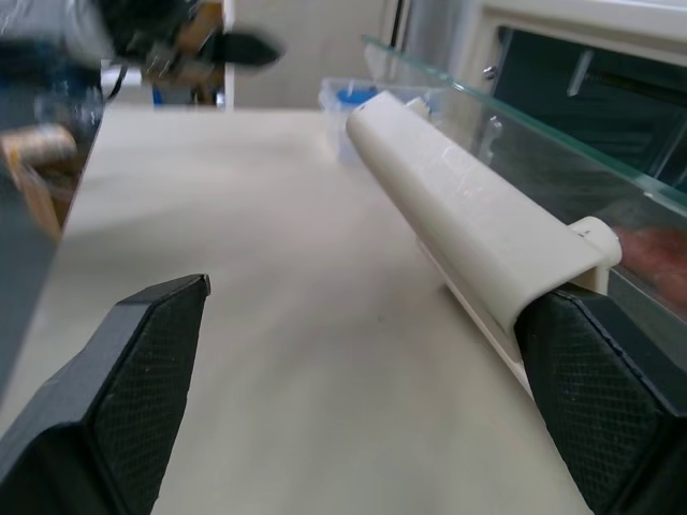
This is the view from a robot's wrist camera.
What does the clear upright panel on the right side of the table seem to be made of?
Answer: It seems to be made of glass, with a greenish edge.
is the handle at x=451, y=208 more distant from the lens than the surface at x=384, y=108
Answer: No.
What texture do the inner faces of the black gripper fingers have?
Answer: A fine grid-like texture
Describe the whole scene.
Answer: Two black gripper fingers reach over a pale tabletop, with a long off-white plastic-looking object near the right finger. A clear panel stands along the right side of the table, with part of a hand visible behind it. In the blurry background there is a clear container with something blue, and a dark piece of equipment at the upper left.
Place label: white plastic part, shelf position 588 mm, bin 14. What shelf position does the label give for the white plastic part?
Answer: 588 mm
